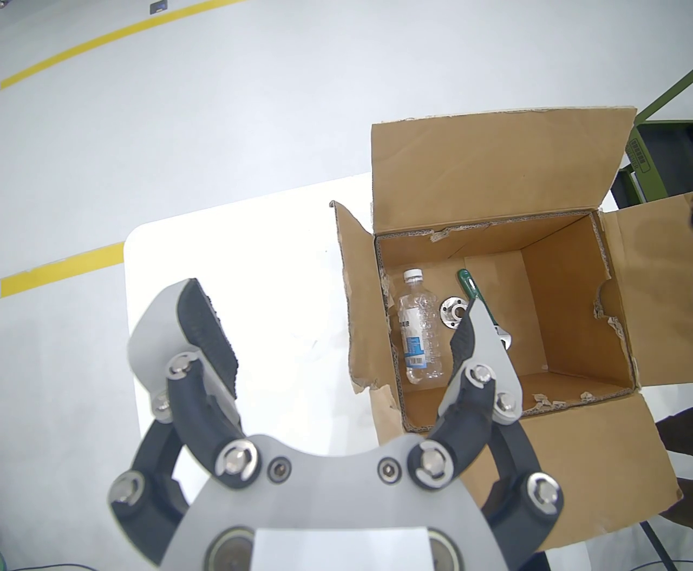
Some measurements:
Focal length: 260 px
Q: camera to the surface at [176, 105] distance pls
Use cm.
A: Approximately 127.2 cm
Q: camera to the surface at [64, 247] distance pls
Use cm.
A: Approximately 114.6 cm
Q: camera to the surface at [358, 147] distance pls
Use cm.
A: Approximately 122.2 cm
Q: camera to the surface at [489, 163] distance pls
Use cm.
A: Approximately 27.4 cm
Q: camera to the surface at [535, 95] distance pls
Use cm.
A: Approximately 125.4 cm
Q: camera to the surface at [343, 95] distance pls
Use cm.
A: Approximately 126.9 cm
